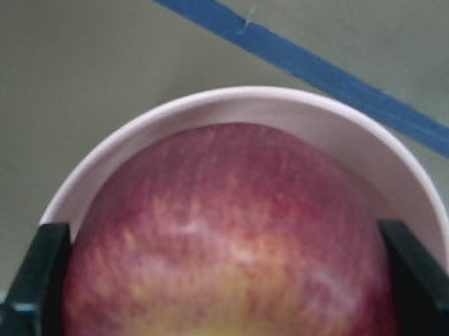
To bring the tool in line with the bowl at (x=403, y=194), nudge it right.
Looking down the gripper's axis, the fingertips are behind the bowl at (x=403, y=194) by 6 centimeters.
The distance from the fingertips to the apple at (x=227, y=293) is 4 centimeters.
